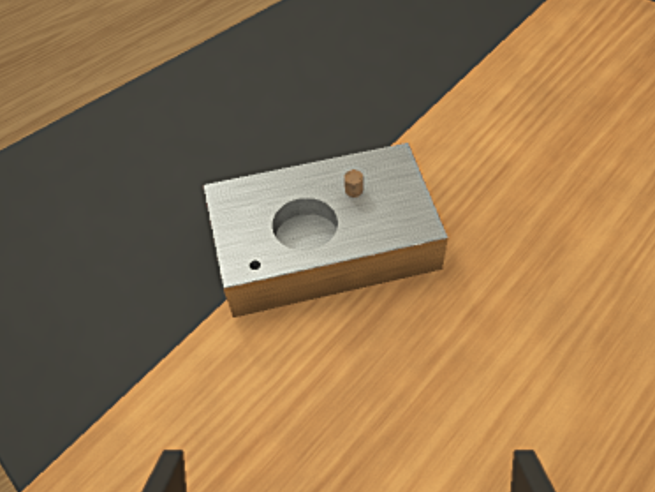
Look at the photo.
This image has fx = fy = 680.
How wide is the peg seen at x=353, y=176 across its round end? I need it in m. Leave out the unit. 0.011
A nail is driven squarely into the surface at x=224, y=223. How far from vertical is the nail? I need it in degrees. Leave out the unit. 0
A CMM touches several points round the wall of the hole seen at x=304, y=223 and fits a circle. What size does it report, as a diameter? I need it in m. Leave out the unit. 0.037
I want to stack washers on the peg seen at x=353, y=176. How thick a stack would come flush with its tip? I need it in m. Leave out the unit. 0.011
